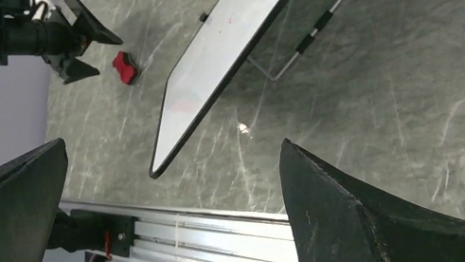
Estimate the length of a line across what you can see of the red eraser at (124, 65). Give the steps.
Actual size ≈ 6.7 cm
Edge pixels: (117, 54), (135, 82)
Size in the image = √((135 − 117)² + (82 − 54)²) = 33 px
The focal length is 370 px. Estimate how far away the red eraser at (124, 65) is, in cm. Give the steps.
Depth = focal length × actual size / size in the image = 370 × 6.7 / 33 = 75.1 cm
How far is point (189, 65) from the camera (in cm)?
48.9
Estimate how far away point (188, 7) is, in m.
0.646
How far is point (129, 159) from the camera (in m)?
0.694
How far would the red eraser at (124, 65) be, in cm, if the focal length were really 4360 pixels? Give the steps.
Depth = focal length × actual size / size in the image = 4360 × 6.7 / 33 = 885.2 cm
